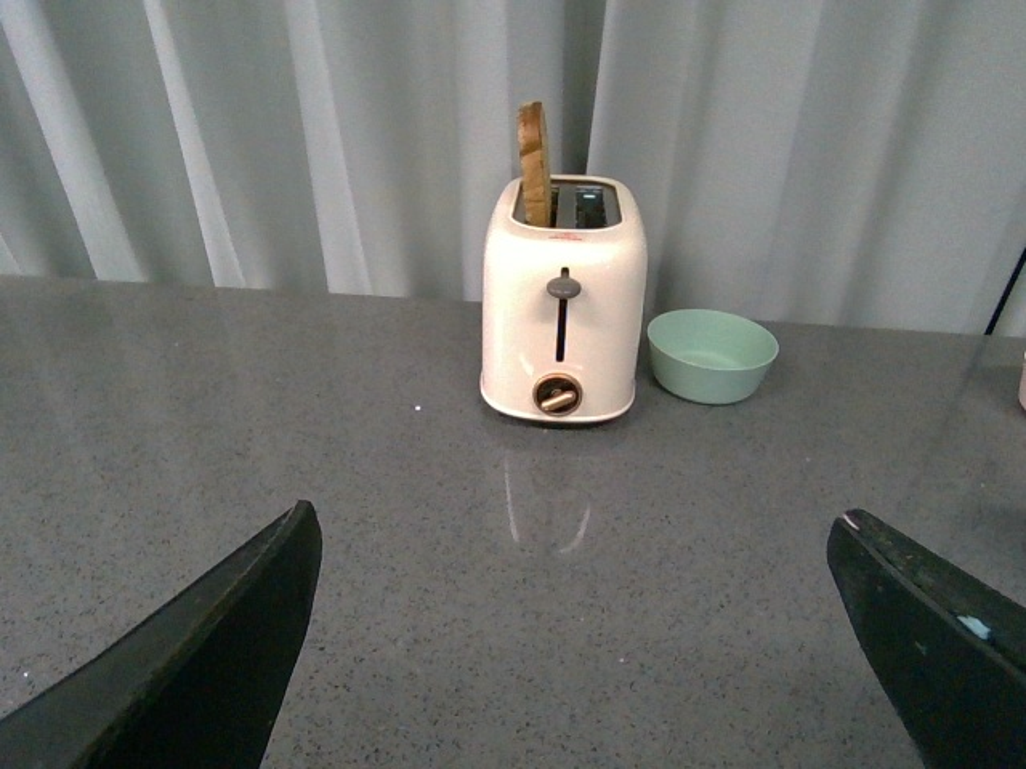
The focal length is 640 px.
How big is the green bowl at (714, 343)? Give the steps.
Actual size ≈ 11.2 cm
Opposite edges: (651, 357), (776, 357)
Size in the image = 776 - 651 = 125 px
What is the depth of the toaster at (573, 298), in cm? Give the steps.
Actual size ≈ 12.1 cm
Opposite edges: (484, 296), (642, 301)
Size in the image = √((642 - 484)² + (301 - 296)²) = 158 px
Depth = focal length · actual size / size in the image = 640 · 12.1 / 158 = 49.0 cm
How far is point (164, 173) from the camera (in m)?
0.744
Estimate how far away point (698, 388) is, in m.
0.570
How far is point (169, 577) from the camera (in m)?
0.404
